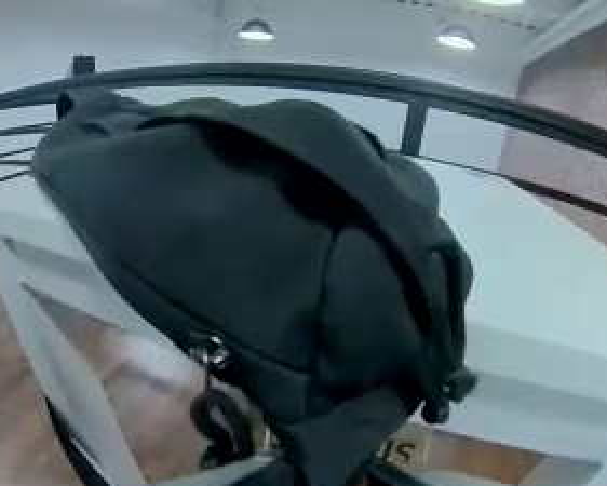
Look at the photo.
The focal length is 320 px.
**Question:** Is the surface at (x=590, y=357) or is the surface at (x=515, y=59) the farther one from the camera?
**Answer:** The surface at (x=515, y=59) is more distant.

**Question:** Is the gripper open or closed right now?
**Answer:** I can't tell, because the gripper's jaws aren't clearly visible in this view.

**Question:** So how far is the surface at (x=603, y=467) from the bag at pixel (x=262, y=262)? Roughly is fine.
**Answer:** About 219 mm.

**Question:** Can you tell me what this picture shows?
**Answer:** A dark bag rests on a white surface in front of a black rail, with a wooden floor below and hanging lamps in the background.

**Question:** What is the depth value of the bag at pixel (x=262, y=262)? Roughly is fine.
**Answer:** Approximately 117 mm.

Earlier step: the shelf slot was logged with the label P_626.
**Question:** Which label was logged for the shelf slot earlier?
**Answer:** The shelf slot was logged with the label P_626.

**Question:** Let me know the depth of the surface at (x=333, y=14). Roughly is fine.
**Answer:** The depth is 5208 mm.

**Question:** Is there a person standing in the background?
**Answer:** No, there is no person in view.

